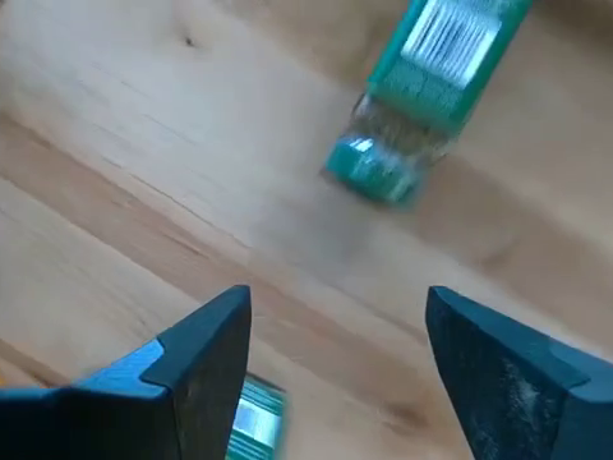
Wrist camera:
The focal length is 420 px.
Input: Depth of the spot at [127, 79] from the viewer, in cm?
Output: About 20.6 centimeters
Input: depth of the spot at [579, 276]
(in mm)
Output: About 207 millimeters
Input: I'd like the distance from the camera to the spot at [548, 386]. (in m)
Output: About 0.061 meters
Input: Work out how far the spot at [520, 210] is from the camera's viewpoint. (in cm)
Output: About 20.5 centimeters
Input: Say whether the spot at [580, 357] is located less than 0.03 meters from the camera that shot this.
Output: No
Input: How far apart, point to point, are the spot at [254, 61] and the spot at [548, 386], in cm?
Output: About 18.8 centimeters
